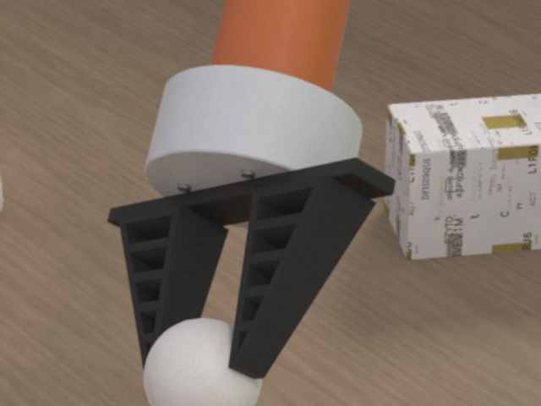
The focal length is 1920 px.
Is the ball near 196,368 at less than 40 centimetres from the camera? Answer in JSON.
Answer:
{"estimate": false}
As seen in the photo, which lies farther from the camera: the point at 379,133 or the point at 123,217? Answer in JSON.
Answer:
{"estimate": "point at 379,133"}
From this vantage point, how far off is the point at 438,104, in centimetres? Round it. Answer in JSON.
Answer:
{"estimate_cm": 116}
